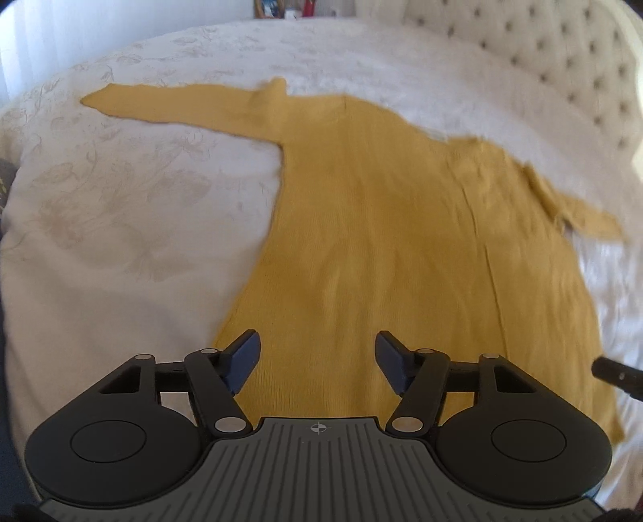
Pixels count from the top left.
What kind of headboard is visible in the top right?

cream, button-tufted headboard

What's the camera depth reading for pixel (351, 461)?

About 50 millimetres from the camera.

What's the camera depth reading for the mustard-yellow sweater at (382, 240)?

240 millimetres, roughly.

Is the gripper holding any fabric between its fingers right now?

No, the gripper fingers are open and empty.

How far is the white floral bedspread at (120, 240) from me, looking through this camera?

195 millimetres or so.

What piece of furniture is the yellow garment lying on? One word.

bed

Estimate how far from the lens pixel (572, 235) is.

Maybe 326 millimetres.

